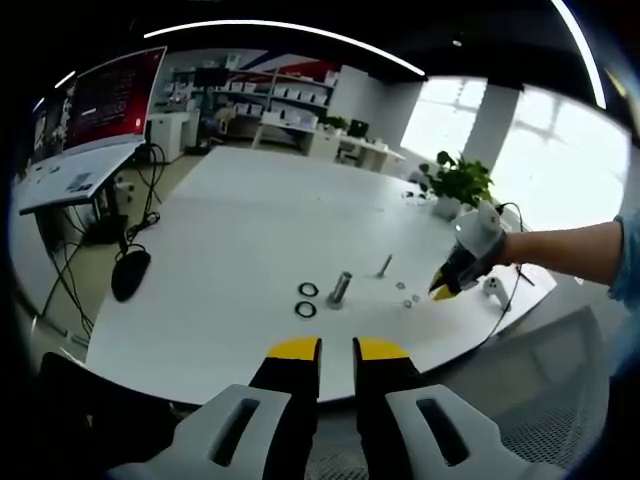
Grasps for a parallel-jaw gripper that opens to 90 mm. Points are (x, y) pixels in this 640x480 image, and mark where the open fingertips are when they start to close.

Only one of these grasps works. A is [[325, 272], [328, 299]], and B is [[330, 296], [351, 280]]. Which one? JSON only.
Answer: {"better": "B", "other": "misses"}

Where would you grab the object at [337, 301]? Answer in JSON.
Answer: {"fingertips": [[329, 283], [351, 293]]}

